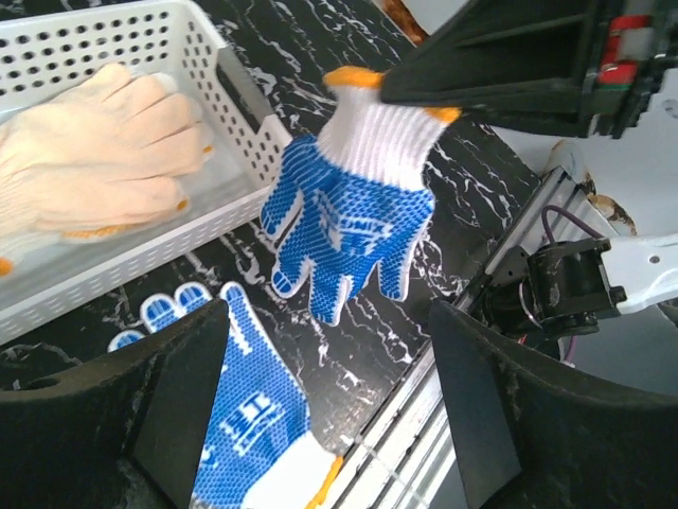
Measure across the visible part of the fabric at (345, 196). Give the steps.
True size ~ 9.1 cm
Edges: (279, 175), (428, 222)
Size in the image = sqrt((428 - 279)**2 + (222 - 175)**2) = 156 px
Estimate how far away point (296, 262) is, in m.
0.268
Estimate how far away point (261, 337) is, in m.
0.383
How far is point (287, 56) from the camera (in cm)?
51.9
